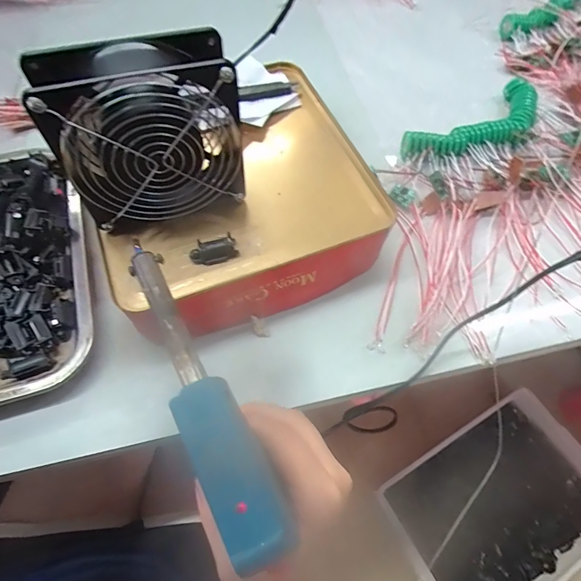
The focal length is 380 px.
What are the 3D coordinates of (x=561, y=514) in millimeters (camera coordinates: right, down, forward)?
(634, 523, 899)

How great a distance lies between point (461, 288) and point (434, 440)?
2.240 ft

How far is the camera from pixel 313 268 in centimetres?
31.9

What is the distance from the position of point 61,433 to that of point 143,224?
17.4cm

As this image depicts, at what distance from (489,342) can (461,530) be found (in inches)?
32.42

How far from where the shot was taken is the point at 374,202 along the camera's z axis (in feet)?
1.118

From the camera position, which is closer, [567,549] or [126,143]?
[126,143]

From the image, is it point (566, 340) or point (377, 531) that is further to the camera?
point (377, 531)

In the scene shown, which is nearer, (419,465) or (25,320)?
(25,320)

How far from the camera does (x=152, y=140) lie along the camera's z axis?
0.812 ft

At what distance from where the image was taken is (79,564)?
1.262ft

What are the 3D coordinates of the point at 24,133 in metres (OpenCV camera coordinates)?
(-0.298, -0.175, 0.431)

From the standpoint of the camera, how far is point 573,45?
0.538 metres

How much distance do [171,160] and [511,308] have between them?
317mm

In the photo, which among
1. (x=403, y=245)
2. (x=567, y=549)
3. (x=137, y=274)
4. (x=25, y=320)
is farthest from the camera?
(x=567, y=549)

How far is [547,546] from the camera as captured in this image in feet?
2.904

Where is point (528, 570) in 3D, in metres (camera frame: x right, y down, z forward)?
(0.534, 0.627, 0.862)

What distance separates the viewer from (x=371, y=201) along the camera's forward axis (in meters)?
0.341

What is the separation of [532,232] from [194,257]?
348mm

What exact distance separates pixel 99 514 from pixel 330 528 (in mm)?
639

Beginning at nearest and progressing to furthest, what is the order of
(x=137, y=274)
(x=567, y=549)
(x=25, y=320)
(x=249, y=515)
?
(x=249, y=515)
(x=137, y=274)
(x=25, y=320)
(x=567, y=549)

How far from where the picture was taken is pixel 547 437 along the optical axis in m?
0.956

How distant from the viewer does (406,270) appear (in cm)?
37.5
